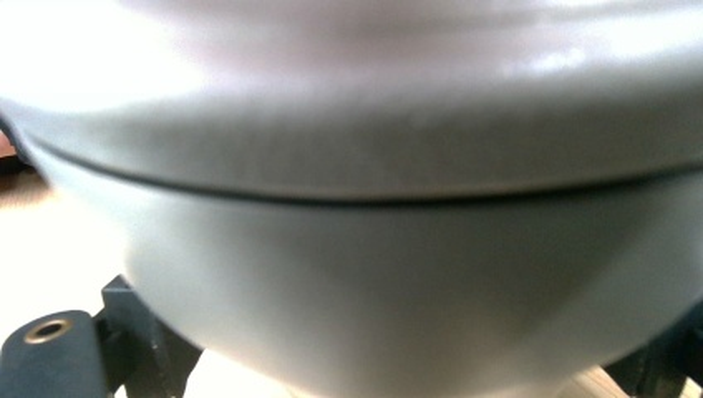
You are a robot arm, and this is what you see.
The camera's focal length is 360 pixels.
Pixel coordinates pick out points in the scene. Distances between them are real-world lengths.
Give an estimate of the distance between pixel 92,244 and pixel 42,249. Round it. About 0.03 metres apart.
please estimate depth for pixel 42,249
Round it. Looks like 0.21 metres.
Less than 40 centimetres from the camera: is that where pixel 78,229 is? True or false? true
